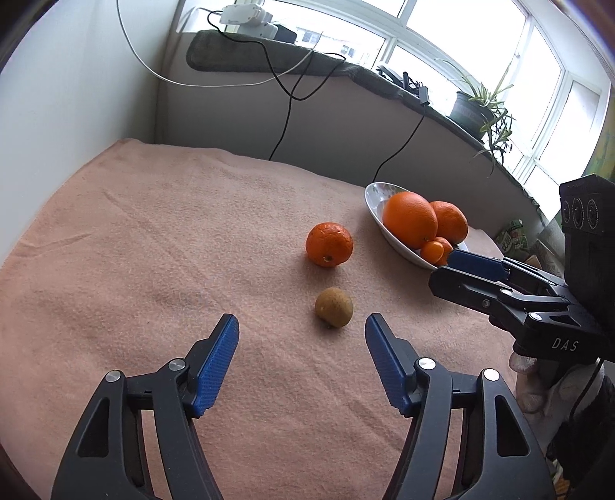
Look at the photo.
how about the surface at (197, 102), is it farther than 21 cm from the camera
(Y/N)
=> Y
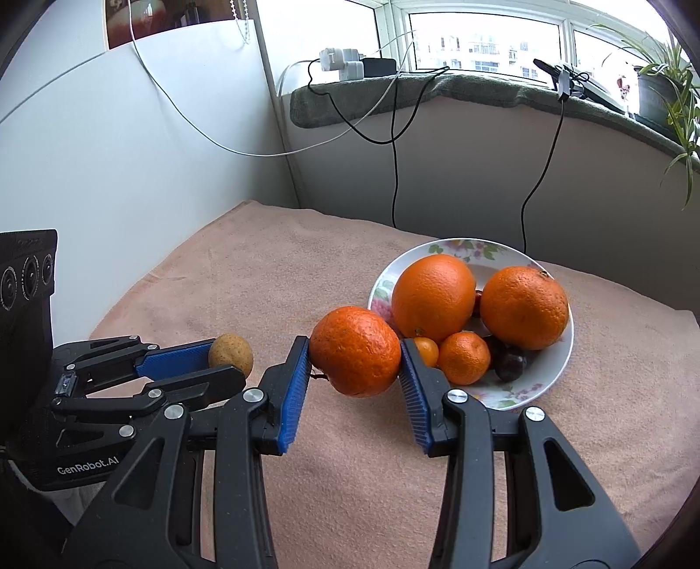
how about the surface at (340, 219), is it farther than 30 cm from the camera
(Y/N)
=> Y
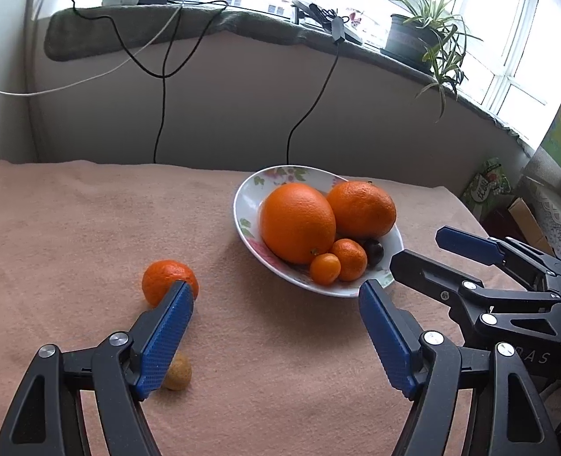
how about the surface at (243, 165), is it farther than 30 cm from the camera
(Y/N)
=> Y
